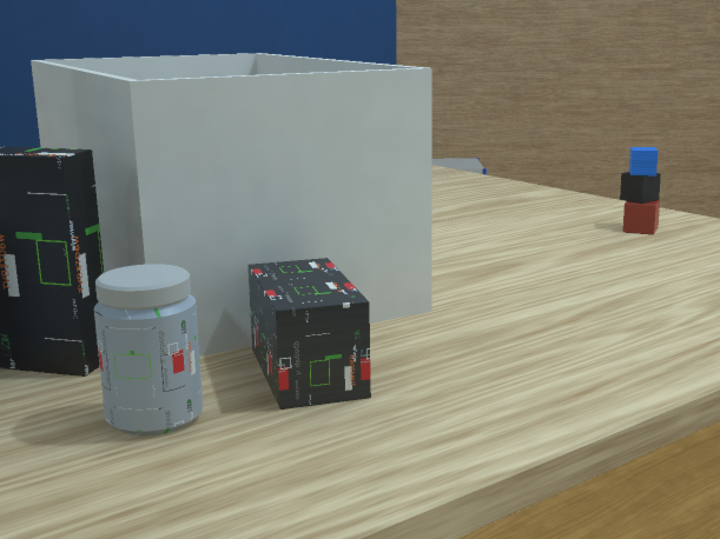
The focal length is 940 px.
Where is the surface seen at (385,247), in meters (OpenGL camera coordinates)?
(0.023, 0.019, -0.828)

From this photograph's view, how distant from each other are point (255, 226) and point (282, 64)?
35.5 cm

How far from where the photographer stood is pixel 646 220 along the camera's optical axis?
44.97 inches

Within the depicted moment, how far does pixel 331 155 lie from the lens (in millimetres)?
783

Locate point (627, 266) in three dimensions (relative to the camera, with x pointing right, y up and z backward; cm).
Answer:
(28.9, 0.3, -100.5)

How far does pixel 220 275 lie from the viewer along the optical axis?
0.760m

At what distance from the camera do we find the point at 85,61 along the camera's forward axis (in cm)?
103.3

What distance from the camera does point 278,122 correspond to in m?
0.754

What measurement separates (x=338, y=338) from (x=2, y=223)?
10.61 inches

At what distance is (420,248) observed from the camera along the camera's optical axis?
846 mm

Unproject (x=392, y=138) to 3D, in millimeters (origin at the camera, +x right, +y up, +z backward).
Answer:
(28, 112, -807)

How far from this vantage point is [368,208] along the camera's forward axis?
2.661 feet

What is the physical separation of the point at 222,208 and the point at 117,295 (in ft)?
0.554

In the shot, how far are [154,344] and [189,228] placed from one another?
156 mm

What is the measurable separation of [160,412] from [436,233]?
0.614m

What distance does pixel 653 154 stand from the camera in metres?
1.128

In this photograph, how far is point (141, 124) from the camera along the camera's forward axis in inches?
27.67

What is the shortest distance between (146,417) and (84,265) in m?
0.159
